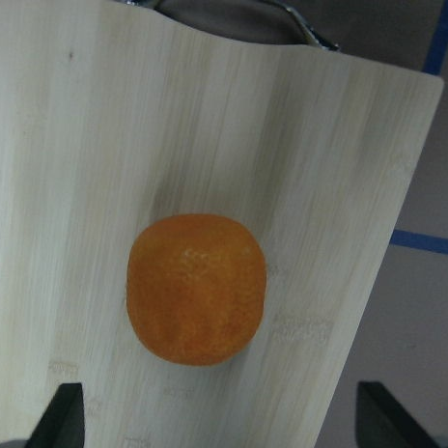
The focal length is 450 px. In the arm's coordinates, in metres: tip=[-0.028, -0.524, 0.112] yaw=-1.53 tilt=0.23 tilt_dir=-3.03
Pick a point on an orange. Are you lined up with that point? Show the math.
Orange: pixel (196, 272)
Spot straight below the gripper: (206, 328)
Gap right in the picture ≈ -0.005 m
Gap up in the picture ≈ 0.025 m
Picture right, in the arm's axes = (cos(yaw), sin(yaw)) = (cos(-1.53), sin(-1.53)) = (0.041, -0.999)
Picture up, in the arm's axes = (-sin(yaw), cos(yaw)) = (0.999, 0.041)
Move = gap right × picture right + gap up × picture up = -0.005 × (0.041, -0.999) + 0.025 × (0.999, 0.041) = (0.025, 0.006) m
Goal = tip + move = (-0.028, -0.524) + (0.025, 0.006) = (-0.003, -0.518) m
Distance to move = √(0.025² + 0.006²) = 0.026 m
Lined up (within 0.02 m)? 0.026 ≥ 0.02, so no
